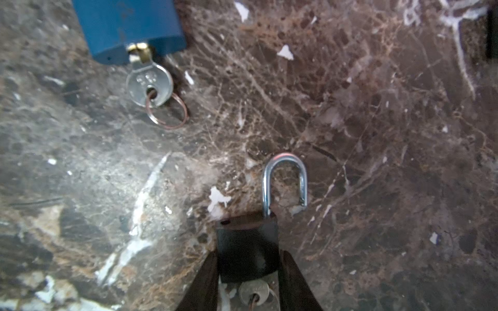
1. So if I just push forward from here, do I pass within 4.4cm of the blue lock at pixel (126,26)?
No.
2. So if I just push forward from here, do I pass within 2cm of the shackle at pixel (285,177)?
No.
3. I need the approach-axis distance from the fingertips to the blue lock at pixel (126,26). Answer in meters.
0.020m.
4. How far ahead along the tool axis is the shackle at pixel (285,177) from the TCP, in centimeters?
2.2cm.
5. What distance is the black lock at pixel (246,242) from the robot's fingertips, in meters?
0.018m.
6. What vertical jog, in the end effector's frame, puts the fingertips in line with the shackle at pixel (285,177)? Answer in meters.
0.035m up.
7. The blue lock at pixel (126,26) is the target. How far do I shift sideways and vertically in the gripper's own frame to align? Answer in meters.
0.045m to the left, 0.101m up.
